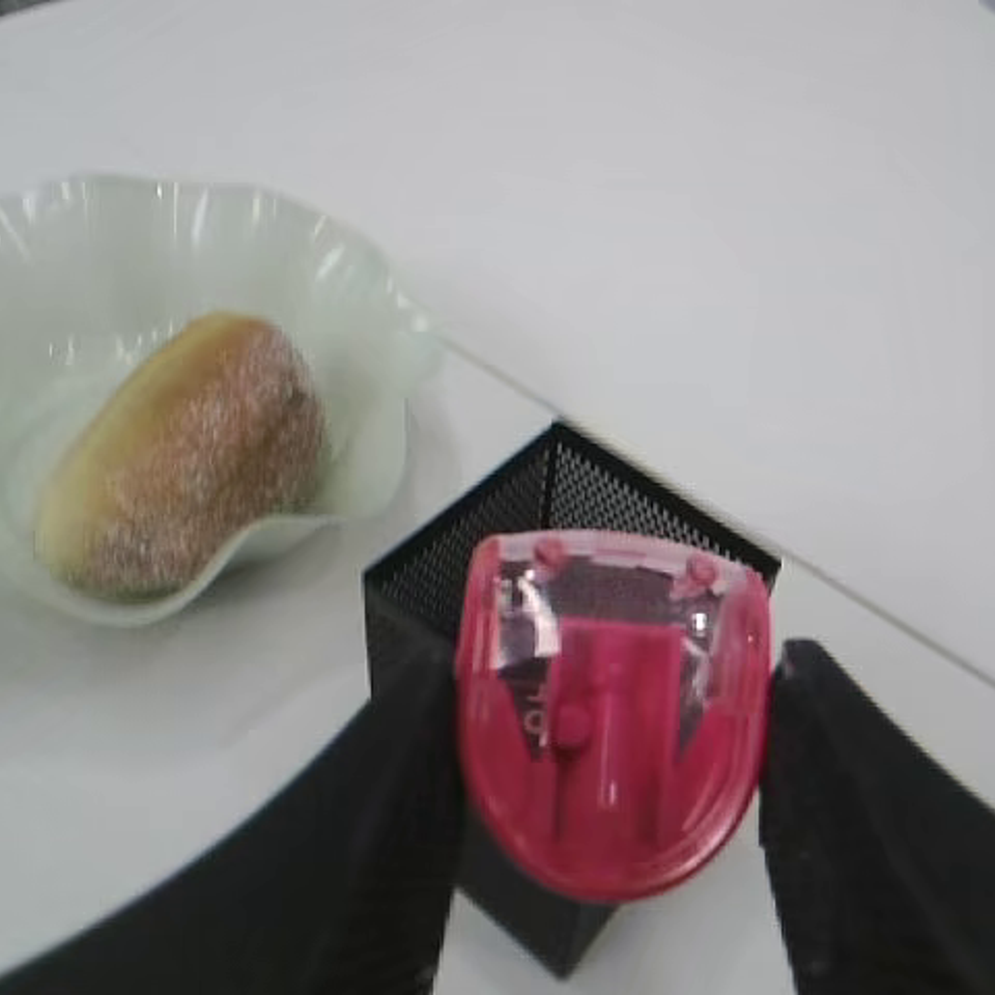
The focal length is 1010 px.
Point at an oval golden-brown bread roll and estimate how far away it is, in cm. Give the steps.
Pixel: (185, 450)
Opposite edges: (56, 575), (304, 368)
Span in pixels = sqrt((304 - 56)**2 + (575 - 368)**2) = 323 px
True span ~ 10.4 cm
Distance = focal length * true span / span in pixels = 1010 * 10.4 / 323 = 32.5 cm
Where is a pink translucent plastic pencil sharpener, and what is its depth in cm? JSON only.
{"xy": [608, 726], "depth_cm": 11.1}
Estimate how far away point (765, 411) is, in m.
0.449
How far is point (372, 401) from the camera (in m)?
0.386
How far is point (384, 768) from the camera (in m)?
0.089
